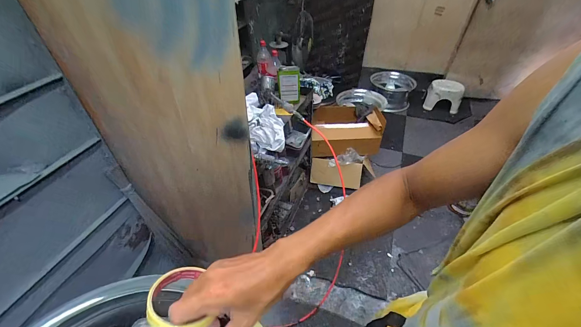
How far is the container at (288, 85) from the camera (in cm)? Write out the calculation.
Edge pixels: (288, 66), (289, 103)
Actual span ~ 19.1 cm
Span in pixels = sqrt((289 - 288)**2 + (103 - 66)**2) = 37 px
Focal length ~ 260 px
Distance from the camera = focal length * actual span / span in pixels = 260 * 19.1 / 37 = 134.2 cm
